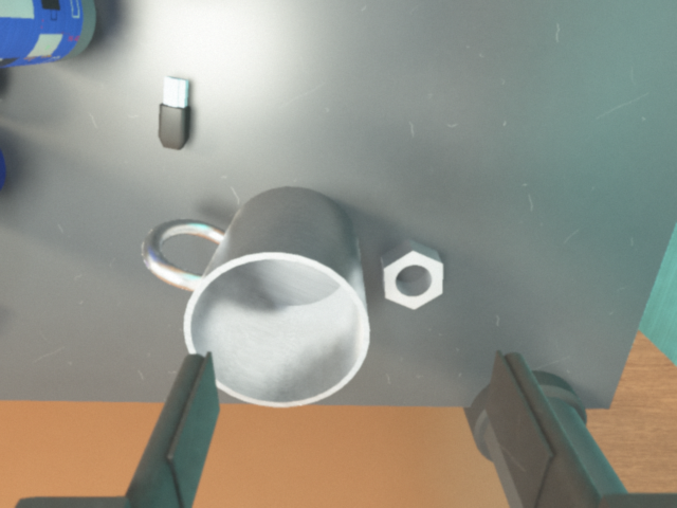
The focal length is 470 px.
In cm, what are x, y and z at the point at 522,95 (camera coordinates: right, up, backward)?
(11.1, 9.6, -28.2)

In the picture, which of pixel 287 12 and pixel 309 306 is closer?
pixel 287 12

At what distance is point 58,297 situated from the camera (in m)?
0.338

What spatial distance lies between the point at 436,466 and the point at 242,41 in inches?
21.61

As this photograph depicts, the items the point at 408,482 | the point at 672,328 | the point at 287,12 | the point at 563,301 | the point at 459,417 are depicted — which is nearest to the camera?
the point at 287,12

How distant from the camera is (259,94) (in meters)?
0.280

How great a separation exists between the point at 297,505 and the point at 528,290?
15.20 inches

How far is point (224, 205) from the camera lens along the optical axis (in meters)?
0.310

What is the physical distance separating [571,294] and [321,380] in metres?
0.203

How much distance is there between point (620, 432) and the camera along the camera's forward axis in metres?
1.238

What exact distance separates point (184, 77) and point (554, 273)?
27.9cm

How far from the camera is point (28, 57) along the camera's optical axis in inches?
8.80

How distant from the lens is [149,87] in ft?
0.912

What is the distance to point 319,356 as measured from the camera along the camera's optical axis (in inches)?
10.96

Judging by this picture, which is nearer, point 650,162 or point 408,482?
point 650,162

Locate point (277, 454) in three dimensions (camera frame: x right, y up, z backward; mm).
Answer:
(-80, -262, -612)

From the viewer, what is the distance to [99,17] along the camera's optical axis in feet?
0.859
